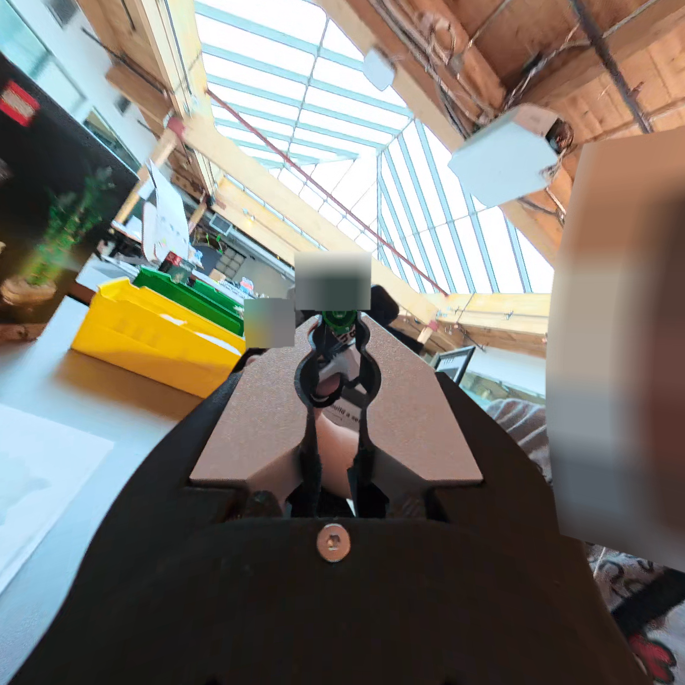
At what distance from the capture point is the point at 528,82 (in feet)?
7.13

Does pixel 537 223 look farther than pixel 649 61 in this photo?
Yes

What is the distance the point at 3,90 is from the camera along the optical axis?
22.7cm

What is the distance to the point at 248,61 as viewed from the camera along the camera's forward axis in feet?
15.97

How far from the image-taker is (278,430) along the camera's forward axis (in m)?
0.07

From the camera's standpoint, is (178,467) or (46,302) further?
(46,302)

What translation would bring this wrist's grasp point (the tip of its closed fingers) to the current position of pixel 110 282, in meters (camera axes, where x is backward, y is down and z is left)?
(-0.313, -0.082, 0.375)

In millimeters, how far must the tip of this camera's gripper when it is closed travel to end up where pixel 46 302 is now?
443

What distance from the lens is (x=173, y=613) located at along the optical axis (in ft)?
0.14

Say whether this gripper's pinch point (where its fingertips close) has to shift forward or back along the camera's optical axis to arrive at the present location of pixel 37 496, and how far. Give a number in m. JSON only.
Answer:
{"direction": "forward", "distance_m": 0.056}

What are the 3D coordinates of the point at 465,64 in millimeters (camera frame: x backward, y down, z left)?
(-2174, -2101, -932)

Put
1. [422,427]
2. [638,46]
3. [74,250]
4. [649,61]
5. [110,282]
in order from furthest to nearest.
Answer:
[649,61] → [638,46] → [110,282] → [74,250] → [422,427]

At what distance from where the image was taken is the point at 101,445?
288mm

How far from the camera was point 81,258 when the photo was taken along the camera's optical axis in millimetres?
385

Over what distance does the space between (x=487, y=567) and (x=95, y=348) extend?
1.807 feet

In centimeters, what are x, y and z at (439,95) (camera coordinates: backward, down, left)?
(-216.0, -186.0, -72.5)

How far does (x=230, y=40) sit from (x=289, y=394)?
22.615ft

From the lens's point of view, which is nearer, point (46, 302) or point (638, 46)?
point (46, 302)

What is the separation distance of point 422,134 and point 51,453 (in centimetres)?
595.6

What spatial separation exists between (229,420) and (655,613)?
0.38m

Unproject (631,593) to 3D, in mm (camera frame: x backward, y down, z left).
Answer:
(-250, 219, -252)

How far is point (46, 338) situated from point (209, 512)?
20.80 inches

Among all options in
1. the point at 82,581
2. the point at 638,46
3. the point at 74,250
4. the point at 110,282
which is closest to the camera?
the point at 82,581

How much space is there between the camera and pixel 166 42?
4032 millimetres

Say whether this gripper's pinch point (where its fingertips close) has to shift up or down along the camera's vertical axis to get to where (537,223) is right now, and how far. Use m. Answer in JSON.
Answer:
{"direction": "up", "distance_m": 1.123}

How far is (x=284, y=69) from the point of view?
4739 mm

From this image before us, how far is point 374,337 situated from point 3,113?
363 millimetres
